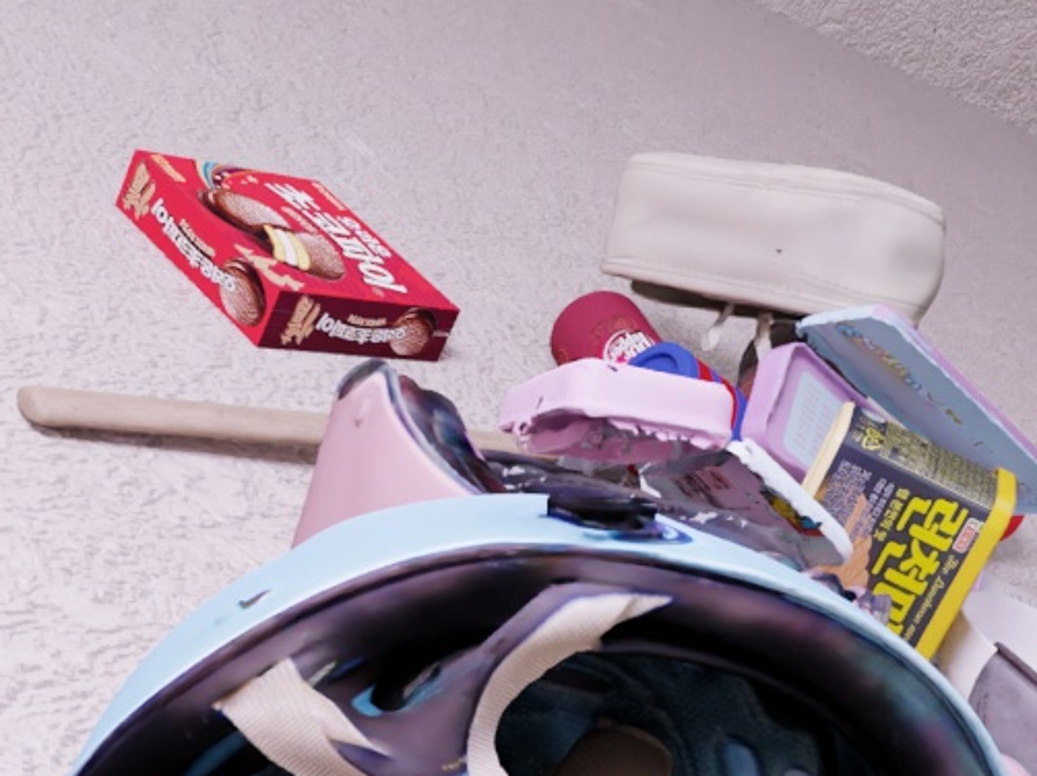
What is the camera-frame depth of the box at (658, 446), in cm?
88.4
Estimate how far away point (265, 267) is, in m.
1.079
